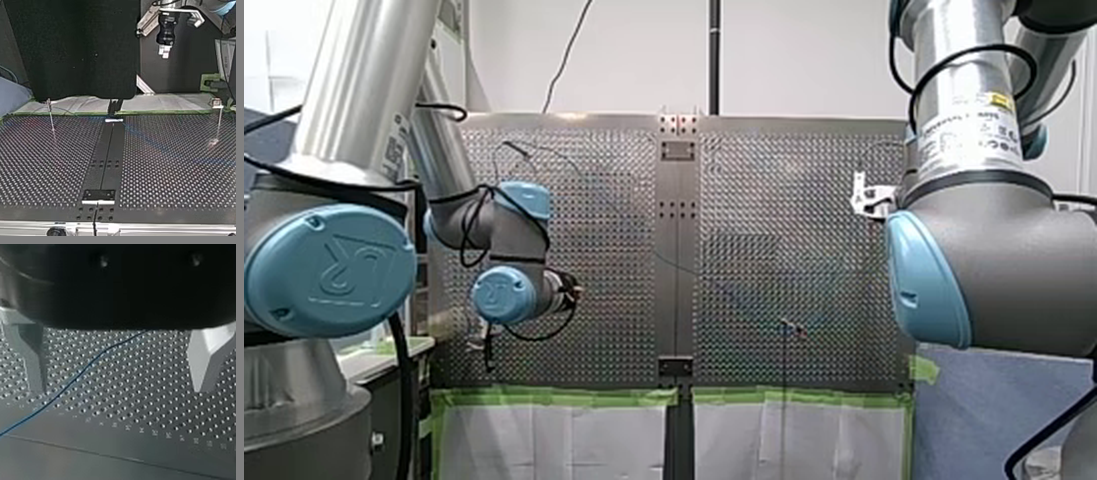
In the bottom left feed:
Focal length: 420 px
| nearest to cam (the spot at (x=52, y=436)|the spot at (x=119, y=334)) | The spot at (x=52, y=436). |
| camera depth of the spot at (x=70, y=433) | 23.4 inches. |
| further back: the spot at (x=145, y=408) or the spot at (x=80, y=455) | The spot at (x=145, y=408). |
| farther target (the spot at (x=106, y=335), the spot at (x=212, y=458)) | The spot at (x=106, y=335). |
| Euclidean the spot at (x=70, y=433)–the spot at (x=52, y=436) | 1.0 inches. |
